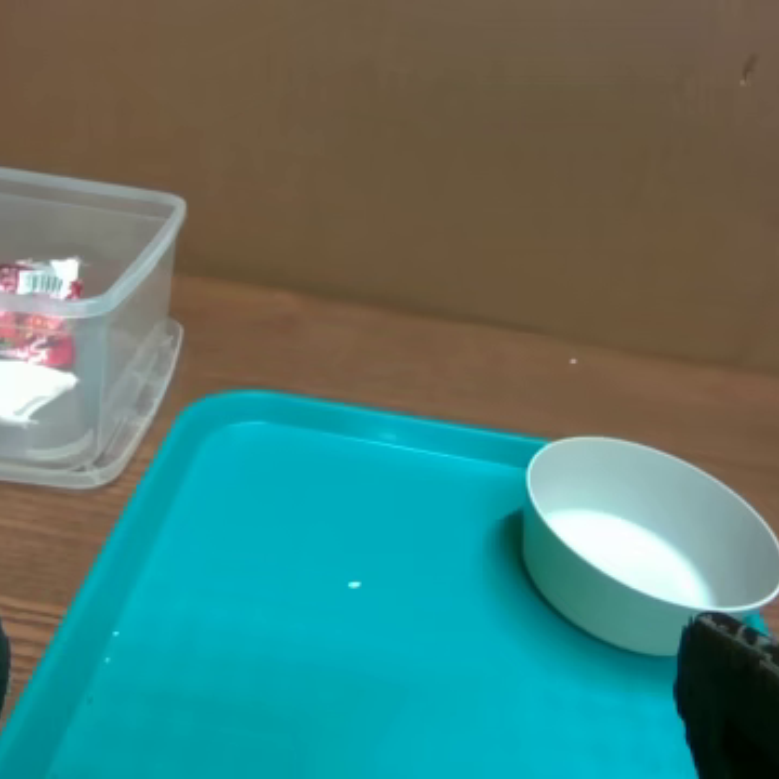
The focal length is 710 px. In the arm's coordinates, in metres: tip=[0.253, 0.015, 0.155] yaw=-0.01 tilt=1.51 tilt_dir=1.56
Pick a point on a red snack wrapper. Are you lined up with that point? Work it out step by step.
Red snack wrapper: at (1, 334)
Spot straight below the gripper: below the picture
Error right in the picture ≈ -0.147 m
Error up in the picture ≈ 0.224 m
Picture right, in the arm's axes = (cos(yaw), sin(yaw)) = (cos(-0.01), sin(-0.01)) = (1.000, -0.010)
Picture up, in the arm's axes = (-sin(yaw), cos(yaw)) = (0.010, 1.000)
Move = error right · picture right + error up · picture up = -0.147 · (1.000, -0.010) + 0.224 · (0.010, 1.000) = (-0.145, 0.225) m
Goal = tip + move = (0.253, 0.015) + (-0.145, 0.225) = (0.108, 0.240) m
Distance to move = √((-0.145)² + 0.225²) = 0.268 m
Lined up (within 0.02 m)? 0.268 ≥ 0.02, so no
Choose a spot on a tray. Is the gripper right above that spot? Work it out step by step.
Tray: at (312, 635)
Spot straight below the gripper: below the picture
Error right in the picture ≈ 0.012 m
Error up in the picture ≈ 0.141 m
Picture right, in the arm's axes = (cos(yaw), sin(yaw)) = (cos(-0.01), sin(-0.01)) = (1.000, -0.010)
Picture up, in the arm's axes = (-sin(yaw), cos(yaw)) = (0.010, 1.000)
Move = error right · picture right + error up · picture up = 0.012 · (1.000, -0.010) + 0.141 · (0.010, 1.000) = (0.013, 0.141) m
Goal = tip + move = (0.253, 0.015) + (0.013, 0.141) = (0.266, 0.156) m
Distance to move = √(0.013² + 0.141²) = 0.142 m
Lined up (within 0.02 m)? 0.142 ≥ 0.02, so no
